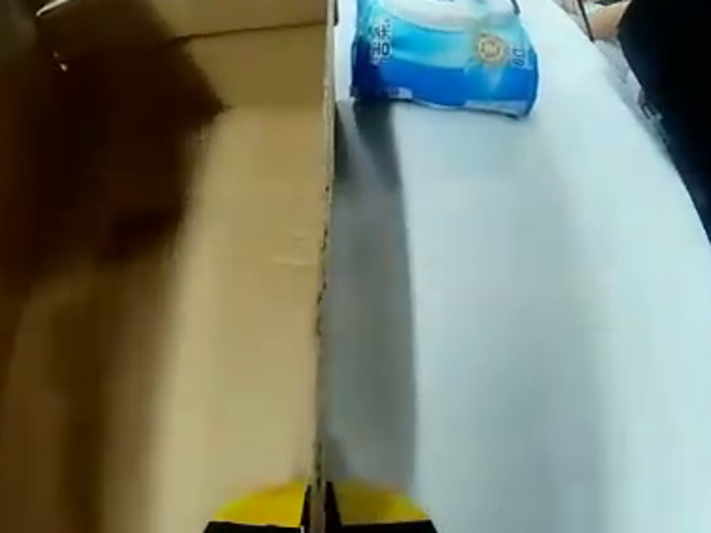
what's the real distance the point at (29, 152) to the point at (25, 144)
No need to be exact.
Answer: 5 millimetres
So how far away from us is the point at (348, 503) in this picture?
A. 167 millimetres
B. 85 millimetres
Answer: B
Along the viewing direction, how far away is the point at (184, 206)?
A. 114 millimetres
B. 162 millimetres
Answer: B
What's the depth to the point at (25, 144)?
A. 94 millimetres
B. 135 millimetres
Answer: B
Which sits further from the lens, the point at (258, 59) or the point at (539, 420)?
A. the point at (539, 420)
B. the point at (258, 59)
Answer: B
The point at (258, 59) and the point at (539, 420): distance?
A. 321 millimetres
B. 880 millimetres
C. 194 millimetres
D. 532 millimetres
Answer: C
